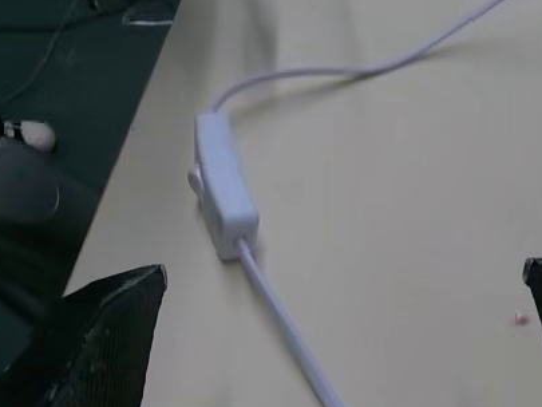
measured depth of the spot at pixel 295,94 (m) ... 0.26
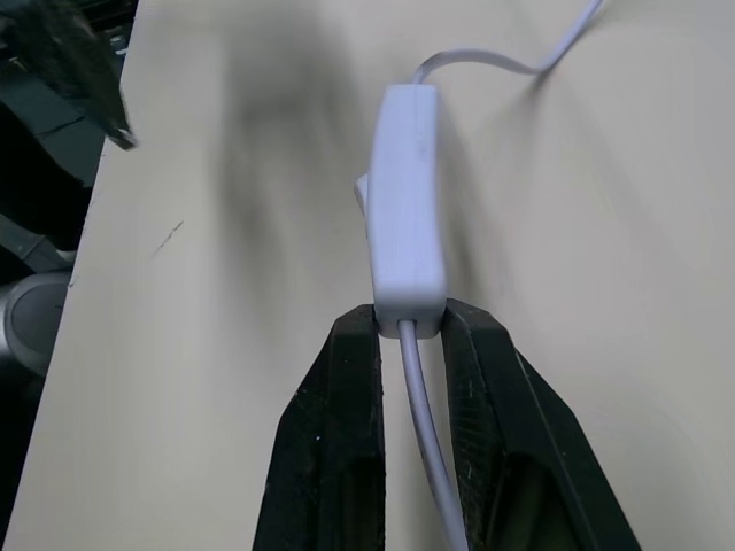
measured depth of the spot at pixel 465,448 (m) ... 0.07
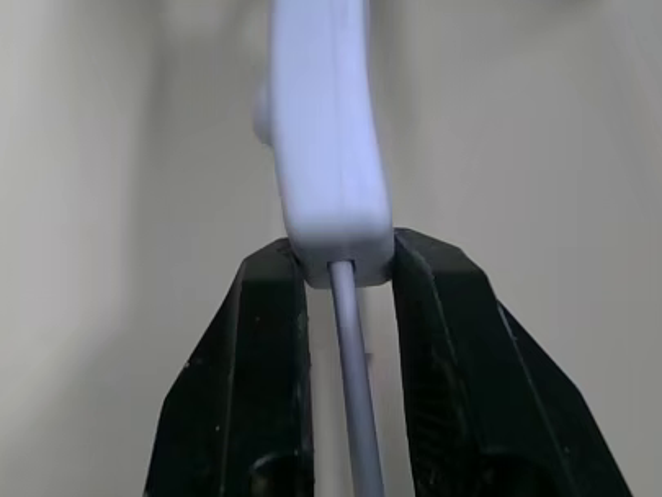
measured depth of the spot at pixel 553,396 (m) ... 0.07
